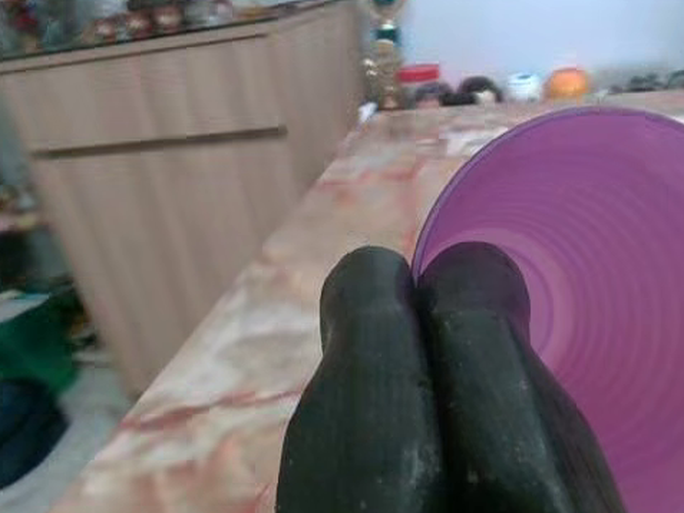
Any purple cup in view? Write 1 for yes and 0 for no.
1

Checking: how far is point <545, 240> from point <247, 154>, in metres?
Around 0.912 metres.

